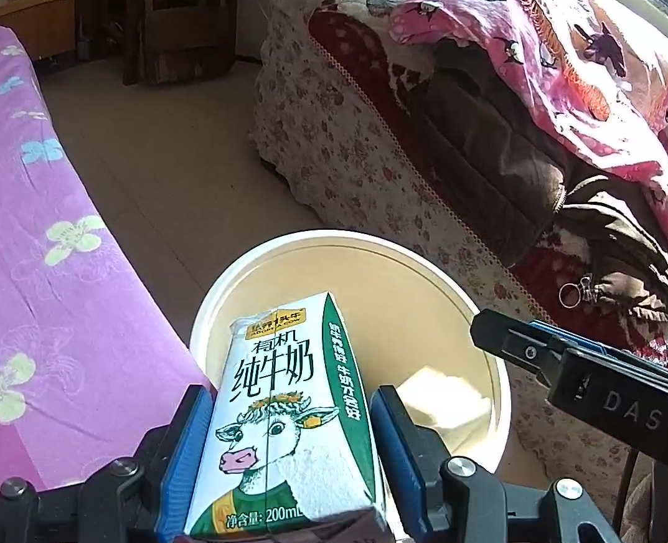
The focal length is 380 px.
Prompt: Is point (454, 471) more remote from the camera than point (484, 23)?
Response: no

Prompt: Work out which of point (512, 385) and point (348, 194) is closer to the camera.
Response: point (512, 385)

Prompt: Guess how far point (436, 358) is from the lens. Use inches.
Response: about 14.8 in

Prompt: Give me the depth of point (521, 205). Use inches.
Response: about 18.2 in

